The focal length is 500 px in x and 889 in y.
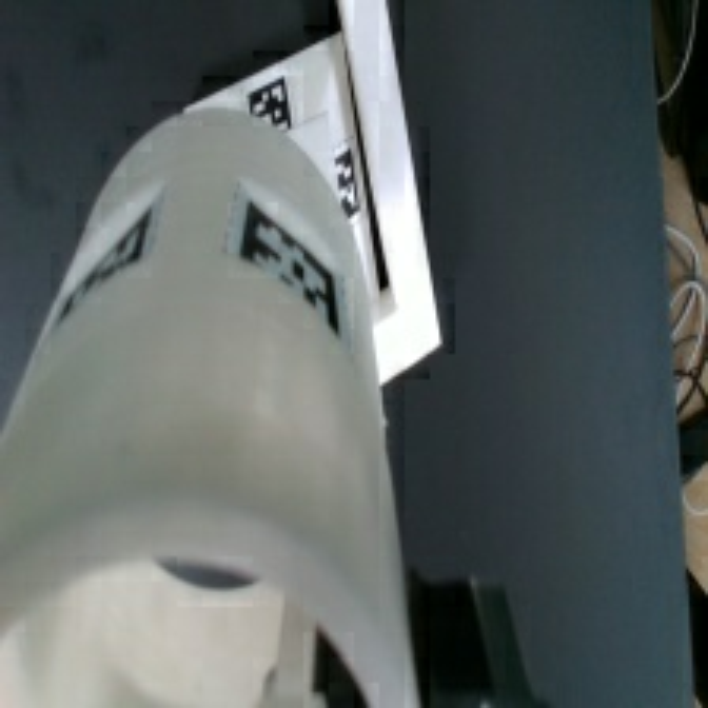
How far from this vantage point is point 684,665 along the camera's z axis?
380 mm

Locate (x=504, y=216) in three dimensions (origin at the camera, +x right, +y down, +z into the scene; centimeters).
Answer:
(8.7, -4.5, 30.1)

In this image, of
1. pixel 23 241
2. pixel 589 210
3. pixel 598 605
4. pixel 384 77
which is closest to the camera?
pixel 384 77

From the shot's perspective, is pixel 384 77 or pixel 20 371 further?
pixel 20 371

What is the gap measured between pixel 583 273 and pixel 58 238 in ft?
1.010

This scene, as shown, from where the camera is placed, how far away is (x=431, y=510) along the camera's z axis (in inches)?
13.07

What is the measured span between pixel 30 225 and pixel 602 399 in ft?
1.145

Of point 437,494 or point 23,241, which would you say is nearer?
point 23,241

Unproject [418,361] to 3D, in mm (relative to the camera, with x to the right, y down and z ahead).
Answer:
(37, 5, 312)

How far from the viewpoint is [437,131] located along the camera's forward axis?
0.945 ft

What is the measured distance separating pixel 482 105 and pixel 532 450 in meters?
0.132

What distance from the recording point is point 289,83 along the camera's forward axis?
0.260 meters

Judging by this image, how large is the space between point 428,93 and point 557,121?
0.079m

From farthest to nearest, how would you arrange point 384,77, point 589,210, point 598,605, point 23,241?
point 598,605, point 589,210, point 23,241, point 384,77

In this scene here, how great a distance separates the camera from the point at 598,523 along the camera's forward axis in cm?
34.7

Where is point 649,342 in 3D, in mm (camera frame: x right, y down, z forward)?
(190, -2, 327)

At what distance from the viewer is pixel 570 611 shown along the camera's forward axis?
35.8 cm

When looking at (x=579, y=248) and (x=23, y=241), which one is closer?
(x=23, y=241)

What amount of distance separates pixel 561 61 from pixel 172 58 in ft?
0.711

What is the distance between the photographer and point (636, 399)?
0.334 metres

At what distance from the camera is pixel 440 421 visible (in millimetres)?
321

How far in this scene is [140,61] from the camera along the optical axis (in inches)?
10.39
